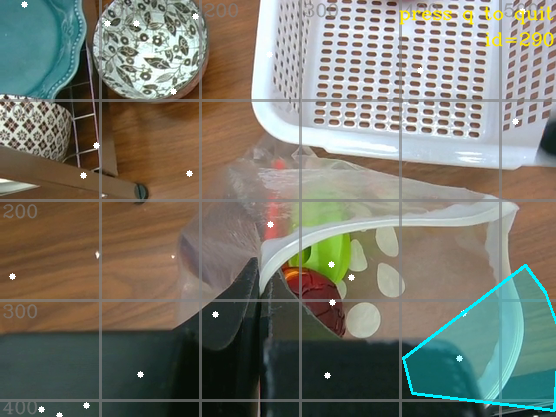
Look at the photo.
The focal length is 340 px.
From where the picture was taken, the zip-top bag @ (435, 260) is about 33.9 cm away.
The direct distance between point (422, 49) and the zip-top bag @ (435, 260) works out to 22.0 cm.
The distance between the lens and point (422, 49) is 35.2 cm.
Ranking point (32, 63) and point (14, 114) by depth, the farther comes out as point (32, 63).
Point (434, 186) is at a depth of 34.5 cm.
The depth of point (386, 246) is 34.2 cm.
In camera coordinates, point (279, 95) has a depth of 28.6 cm.
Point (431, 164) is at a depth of 34.9 cm.
